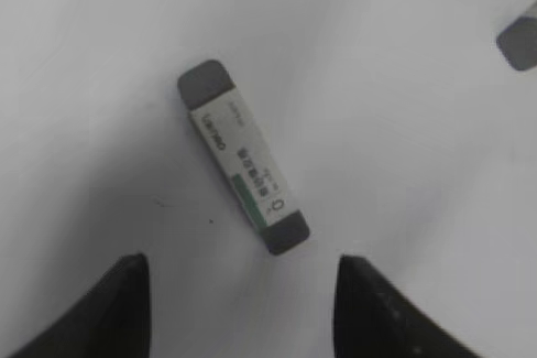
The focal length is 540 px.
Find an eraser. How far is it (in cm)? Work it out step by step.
Location: (221, 117)
Edge pixels: (193, 68), (294, 245)
Size in pixels = sqrt((294 - 193)**2 + (245 - 68)**2) = 204 px
Actual size ~ 6.5 cm
Depth = focal length * actual size / size in pixels = 540 * 6.5 / 204 = 17.2 cm
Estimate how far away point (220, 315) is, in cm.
18.7
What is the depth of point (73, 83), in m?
0.16
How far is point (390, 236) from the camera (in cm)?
19.1
